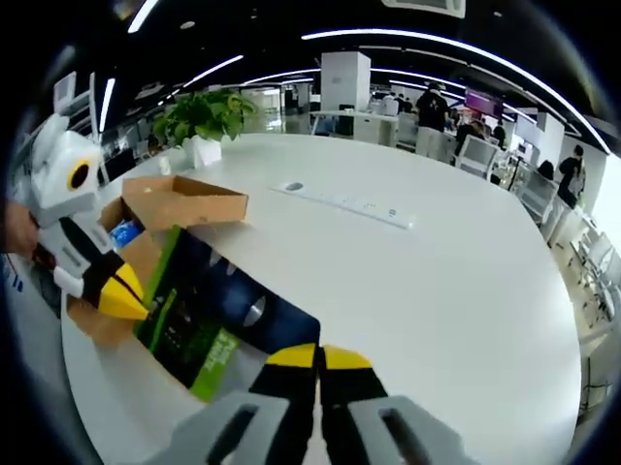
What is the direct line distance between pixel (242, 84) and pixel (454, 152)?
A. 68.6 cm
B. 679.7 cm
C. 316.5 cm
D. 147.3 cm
B. 679.7 cm
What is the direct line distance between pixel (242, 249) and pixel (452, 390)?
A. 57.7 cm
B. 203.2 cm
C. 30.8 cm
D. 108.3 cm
C. 30.8 cm
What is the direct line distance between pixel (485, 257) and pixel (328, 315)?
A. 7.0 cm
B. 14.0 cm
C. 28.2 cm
C. 28.2 cm
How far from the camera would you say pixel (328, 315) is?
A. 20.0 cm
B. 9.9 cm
A. 20.0 cm
